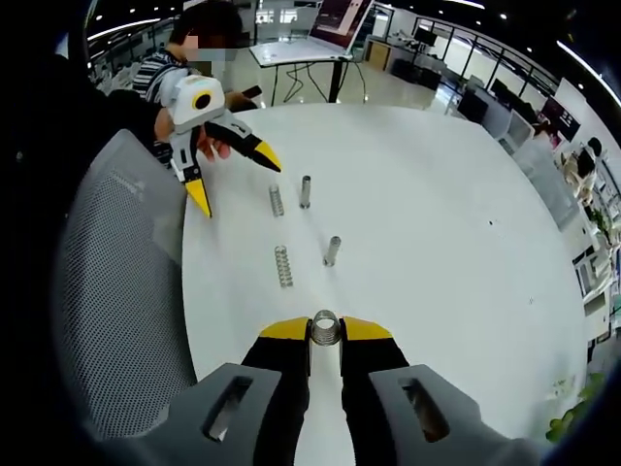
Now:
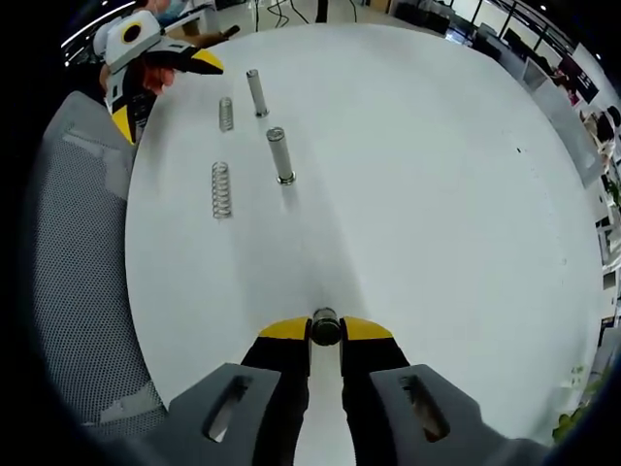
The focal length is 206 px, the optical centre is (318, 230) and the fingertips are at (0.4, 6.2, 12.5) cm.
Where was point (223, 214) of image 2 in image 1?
[286, 283]
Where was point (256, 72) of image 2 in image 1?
[309, 178]
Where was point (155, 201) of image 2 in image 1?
[220, 264]
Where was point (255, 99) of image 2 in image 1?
[300, 193]
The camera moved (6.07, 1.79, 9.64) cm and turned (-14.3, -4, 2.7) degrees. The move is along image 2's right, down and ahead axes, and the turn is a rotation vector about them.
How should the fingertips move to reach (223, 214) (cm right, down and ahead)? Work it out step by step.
Match in image 1: (286, 283)
Lens distortion: too large to triangulate
Depth by eye ≈ 16.4 cm
Right of the camera ≈ -8.2 cm
Down from the camera ≈ -1.4 cm
From the fingertips = (right, down, depth) − fingertips = (-8.2, -1.4, 16.4) − (0.4, 6.2, 12.5) = (-8.6, -7.6, 3.9) cm
Between the fingers? no
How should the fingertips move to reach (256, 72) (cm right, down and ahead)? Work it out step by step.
Match in image 1: (309, 178)
Lens distortion: too large to triangulate
Depth by eye ≈ 14.8 cm
Right of the camera ≈ -5.9 cm
Down from the camera ≈ -15.1 cm
From the fingertips = (right, down, depth) − fingertips = (-5.9, -15.1, 14.8) − (0.4, 6.2, 12.5) = (-6.3, -21.3, 2.3) cm
Between the fingers? no
